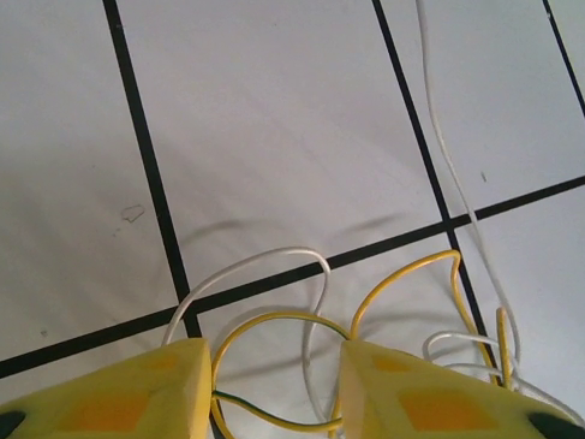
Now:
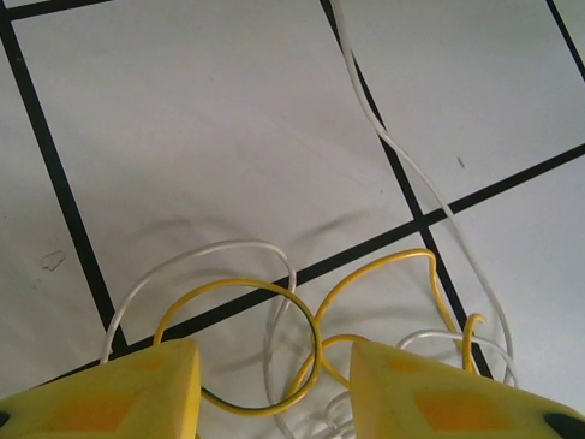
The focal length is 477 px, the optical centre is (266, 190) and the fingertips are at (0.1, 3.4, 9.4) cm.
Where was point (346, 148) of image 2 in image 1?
[391, 150]
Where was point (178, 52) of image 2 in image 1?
[255, 43]
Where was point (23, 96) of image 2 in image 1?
[118, 60]
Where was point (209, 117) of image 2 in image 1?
[276, 106]
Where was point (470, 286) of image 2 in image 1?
[485, 288]
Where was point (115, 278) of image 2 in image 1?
[187, 238]
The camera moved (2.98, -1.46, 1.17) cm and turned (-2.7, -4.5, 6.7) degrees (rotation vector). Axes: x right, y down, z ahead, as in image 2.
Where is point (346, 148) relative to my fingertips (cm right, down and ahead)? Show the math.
In image 1: (391, 150)
Lens distortion: small
Without the rotation = (391, 150) rotated by (2.7, 4.5, -6.7) degrees = (426, 109)
Disparity in x = 426 - 346 = 80 px
Pixels from centre = 426 - 266 = 160 px
Depth = (focal length * move right - pixels from centre * move ahead) / disparity = (477 * 2.98 - 160 * 1.17) / 80 = (1421.46 - 187.2) / 80 = 1234.26 / 80 = 15.4 cm
Right of the camera = (x - centre x) * depth / focal length = (346 - 266) * 15.4 / 477 = 2.6 cm
Down from the camera = (y - centre y) * depth / focal length = (148 - 190) * 15.4 / 477 = -1.4 cm
Offset = (right, down, depth) - fingertips = (2.6, -1.4, 15.4) - (0.1, 3.4, 9.4) = (2.5, -4.8, 6.0) cm
Between the fingers? no
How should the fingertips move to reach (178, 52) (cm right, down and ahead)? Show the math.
In image 1: (255, 43)
Lens distortion: small
Without the rotation = (255, 43) rotated by (2.7, 4.5, -6.7) degrees = (274, 18)
Disparity in x = 274 - 178 = 96 px
Pixels from centre = 274 - 266 = 8 px
Depth = (focal length * move right - pixels from centre * move ahead) / disparity = (477 * 2.98 - 8 * 1.17) / 96 = (1421.46 - 9.36) / 96 = 1412.1 / 96 = 14.7 cm
Right of the camera = (x - centre x) * depth / focal length = (178 - 266) * 14.7 / 477 = -2.7 cm
Down from the camera = (y - centre y) * depth / focal length = (52 - 190) * 14.7 / 477 = -4.3 cm
Offset = (right, down, depth) - fingertips = (-2.7, -4.3, 14.7) - (0.1, 3.4, 9.4) = (-2.8, -7.7, 5.3) cm
Between the fingers? no
